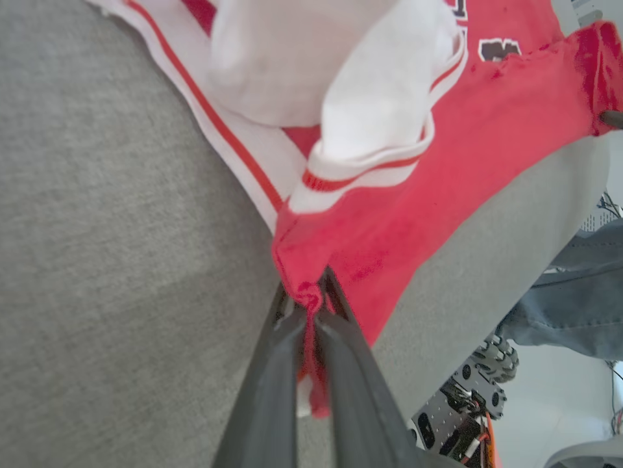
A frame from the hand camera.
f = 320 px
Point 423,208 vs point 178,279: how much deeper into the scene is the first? 6.5 cm.
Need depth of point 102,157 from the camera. 10.1 cm.
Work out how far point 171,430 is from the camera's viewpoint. 11.0 cm.
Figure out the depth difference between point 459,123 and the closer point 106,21 9.7 cm.
